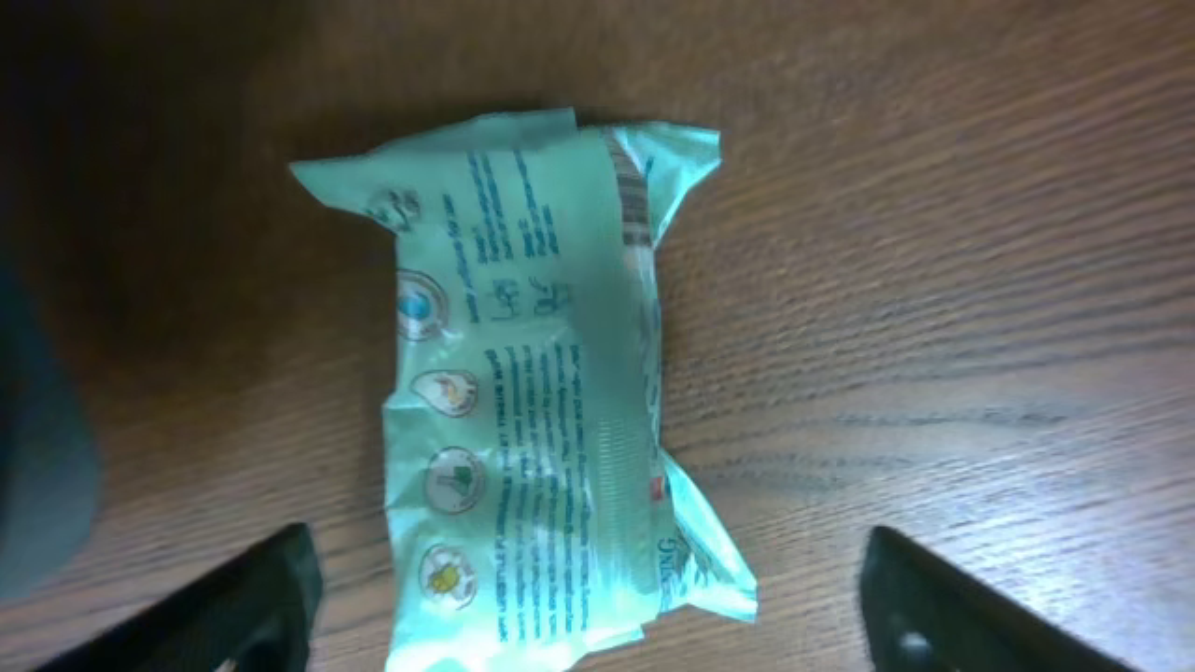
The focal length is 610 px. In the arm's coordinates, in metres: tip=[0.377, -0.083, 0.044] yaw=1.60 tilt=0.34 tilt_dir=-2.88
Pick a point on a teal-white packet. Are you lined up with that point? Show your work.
Teal-white packet: at (562, 540)
Where the gripper would land: (598, 517)
Gap right in the picture: about -0.006 m
Gap up in the picture: about -0.005 m
Picture right, in the arm's axes = (cos(yaw), sin(yaw)) = (cos(1.60), sin(1.60)) = (-0.029, 1.000)
Picture up, in the arm's axes = (-sin(yaw), cos(yaw)) = (-1.000, -0.029)
Move = gap right * picture right + gap up * picture up = -0.006 * (-0.029, 1.000) + (-0.005) * (-1.000, -0.029) = (0.005, -0.006) m
Target = tip + move = (0.377, -0.083) + (0.005, -0.006) = (0.382, -0.089) m
Length of the move = sqrt(0.005^2 + (-0.006)^2) = 0.008 m
Lined up (within 0.02 m)? 0.008 < 0.02, so yes
